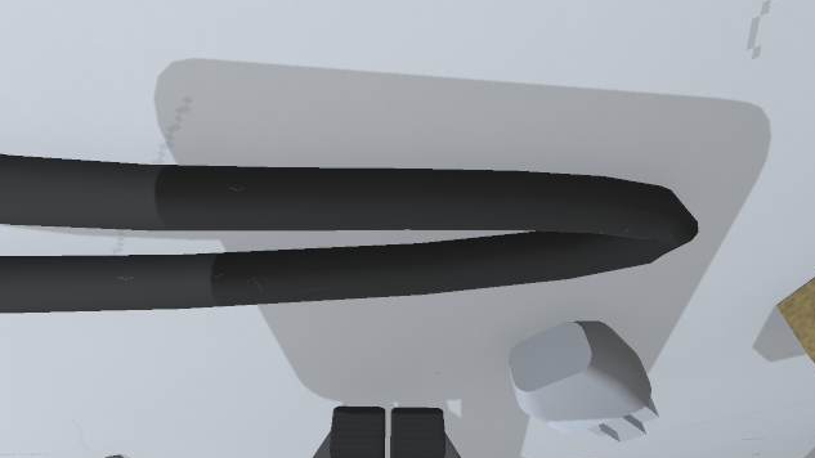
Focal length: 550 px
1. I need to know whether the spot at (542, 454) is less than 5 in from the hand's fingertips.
Yes
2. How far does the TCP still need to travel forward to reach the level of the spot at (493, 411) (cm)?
1.2 cm
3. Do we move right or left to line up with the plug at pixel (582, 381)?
Right
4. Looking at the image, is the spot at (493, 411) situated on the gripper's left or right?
Right
